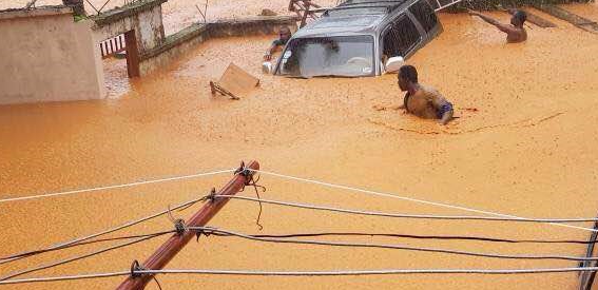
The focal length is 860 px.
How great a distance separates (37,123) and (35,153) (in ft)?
5.56

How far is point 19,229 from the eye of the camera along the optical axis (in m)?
8.97

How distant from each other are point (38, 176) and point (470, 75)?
21.4ft

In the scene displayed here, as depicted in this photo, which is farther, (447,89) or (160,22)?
(160,22)

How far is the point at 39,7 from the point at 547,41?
345 inches

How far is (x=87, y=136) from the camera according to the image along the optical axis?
1245 centimetres

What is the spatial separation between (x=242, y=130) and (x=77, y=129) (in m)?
2.79

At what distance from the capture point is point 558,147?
31.6 ft

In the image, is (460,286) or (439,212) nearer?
(460,286)

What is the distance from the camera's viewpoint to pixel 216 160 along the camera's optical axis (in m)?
10.4

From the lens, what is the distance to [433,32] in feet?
52.3

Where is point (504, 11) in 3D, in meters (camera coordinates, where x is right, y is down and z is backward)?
(4.76, -3.10, -19.62)

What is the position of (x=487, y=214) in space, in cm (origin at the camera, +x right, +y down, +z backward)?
(157, 58, -713)

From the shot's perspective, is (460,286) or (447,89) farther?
(447,89)

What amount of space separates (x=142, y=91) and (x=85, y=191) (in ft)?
19.4

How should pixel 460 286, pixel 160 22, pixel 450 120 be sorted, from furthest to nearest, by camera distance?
1. pixel 160 22
2. pixel 450 120
3. pixel 460 286

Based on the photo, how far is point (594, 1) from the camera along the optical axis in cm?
1963

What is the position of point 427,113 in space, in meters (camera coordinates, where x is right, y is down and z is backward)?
(1.65, -0.40, -10.98)

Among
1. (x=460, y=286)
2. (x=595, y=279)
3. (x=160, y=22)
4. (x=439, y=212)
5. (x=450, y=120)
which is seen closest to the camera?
(x=595, y=279)

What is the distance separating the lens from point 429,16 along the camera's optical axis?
1599 centimetres

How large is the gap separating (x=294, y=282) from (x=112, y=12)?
9.19m

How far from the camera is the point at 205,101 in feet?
44.4

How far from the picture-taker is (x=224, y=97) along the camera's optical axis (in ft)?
44.1
